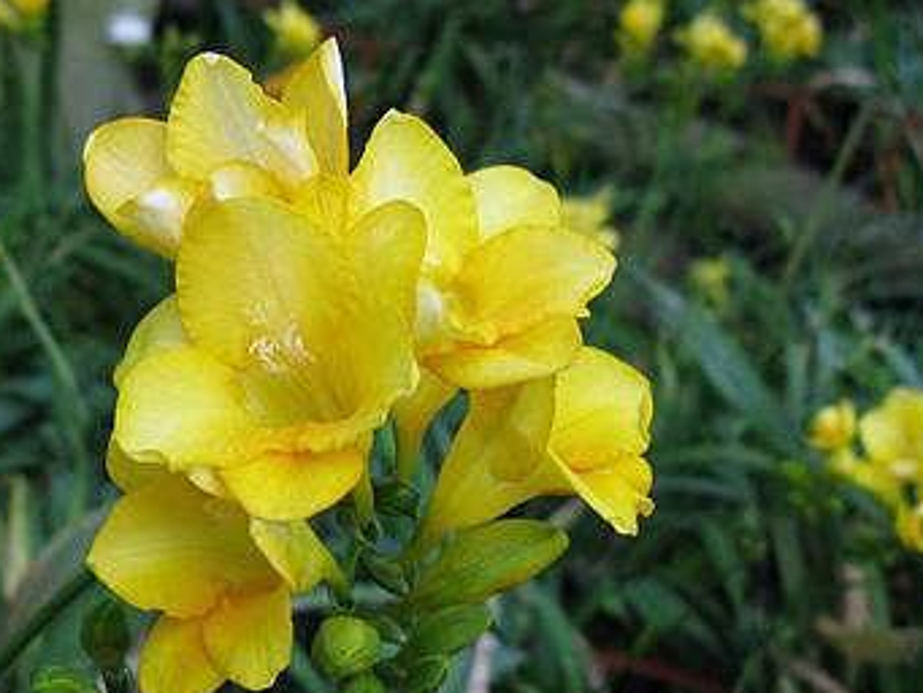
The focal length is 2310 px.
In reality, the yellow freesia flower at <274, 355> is 7 centimetres wide.
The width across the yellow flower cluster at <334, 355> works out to 13 centimetres.
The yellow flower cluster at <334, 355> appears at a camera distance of 48 centimetres.
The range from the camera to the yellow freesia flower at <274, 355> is 48 centimetres.
